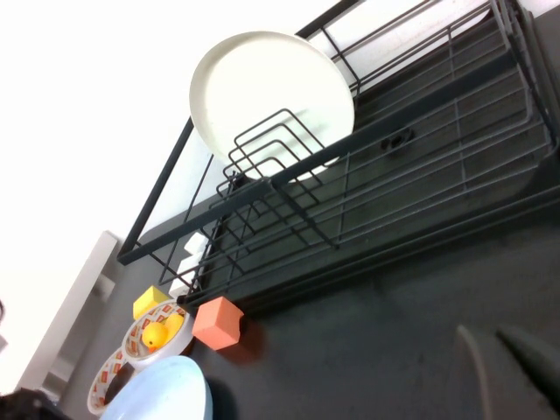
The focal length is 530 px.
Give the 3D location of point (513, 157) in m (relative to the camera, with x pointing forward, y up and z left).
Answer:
(0.436, 0.053, -0.191)

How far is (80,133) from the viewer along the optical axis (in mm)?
820

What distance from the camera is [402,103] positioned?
593mm

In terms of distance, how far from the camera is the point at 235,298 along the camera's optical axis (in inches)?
22.33

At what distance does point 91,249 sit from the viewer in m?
0.958

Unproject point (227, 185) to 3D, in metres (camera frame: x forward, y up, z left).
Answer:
(0.777, 0.054, 0.074)

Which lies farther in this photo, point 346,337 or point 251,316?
point 251,316

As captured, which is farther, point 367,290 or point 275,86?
point 275,86

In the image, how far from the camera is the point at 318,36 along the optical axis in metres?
0.636

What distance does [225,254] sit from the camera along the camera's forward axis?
55.8 centimetres

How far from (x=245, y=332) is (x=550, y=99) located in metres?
0.346

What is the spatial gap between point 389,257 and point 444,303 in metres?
0.076

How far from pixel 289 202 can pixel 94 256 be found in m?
0.599

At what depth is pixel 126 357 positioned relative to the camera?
605 mm

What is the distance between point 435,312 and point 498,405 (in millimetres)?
330

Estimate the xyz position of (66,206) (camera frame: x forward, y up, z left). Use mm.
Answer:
(948, 26, 376)

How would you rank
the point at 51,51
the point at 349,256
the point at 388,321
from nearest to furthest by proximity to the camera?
the point at 388,321 → the point at 349,256 → the point at 51,51

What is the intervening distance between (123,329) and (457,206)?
49.0 centimetres

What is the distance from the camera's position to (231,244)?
655mm

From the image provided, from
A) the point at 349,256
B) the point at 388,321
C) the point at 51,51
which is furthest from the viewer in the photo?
the point at 51,51

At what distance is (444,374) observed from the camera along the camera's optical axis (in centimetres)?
36.5

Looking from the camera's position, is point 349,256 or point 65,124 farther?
point 65,124

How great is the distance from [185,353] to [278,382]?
0.167 m
